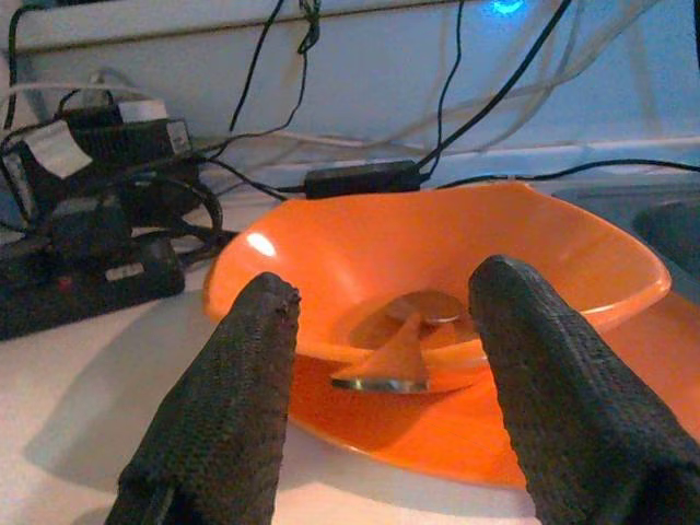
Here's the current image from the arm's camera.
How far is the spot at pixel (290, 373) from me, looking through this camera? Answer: 8.9 cm
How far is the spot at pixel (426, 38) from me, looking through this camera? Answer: 47.2 cm
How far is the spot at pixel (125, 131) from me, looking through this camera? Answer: 46.3 cm
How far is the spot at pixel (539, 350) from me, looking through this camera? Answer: 7.0 cm
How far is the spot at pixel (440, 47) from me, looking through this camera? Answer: 47.5 cm
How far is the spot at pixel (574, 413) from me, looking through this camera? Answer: 6.1 cm
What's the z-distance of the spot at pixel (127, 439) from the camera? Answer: 21.3 cm
